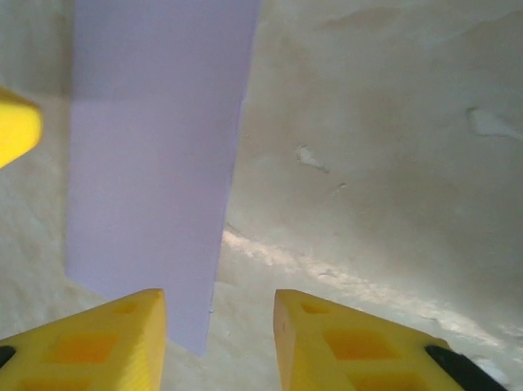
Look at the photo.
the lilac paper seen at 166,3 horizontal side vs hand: left
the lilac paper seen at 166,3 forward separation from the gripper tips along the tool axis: 0.100 meters
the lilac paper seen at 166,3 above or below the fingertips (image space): above
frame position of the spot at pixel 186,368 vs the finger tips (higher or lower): lower
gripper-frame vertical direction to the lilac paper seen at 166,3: up
